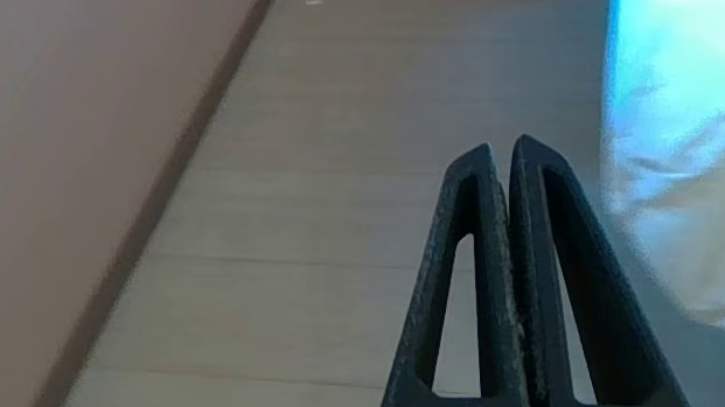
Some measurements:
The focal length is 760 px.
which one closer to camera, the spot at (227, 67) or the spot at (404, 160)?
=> The spot at (404, 160)
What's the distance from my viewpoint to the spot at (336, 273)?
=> 3.6 ft
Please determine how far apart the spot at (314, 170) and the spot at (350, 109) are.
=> 0.5 ft
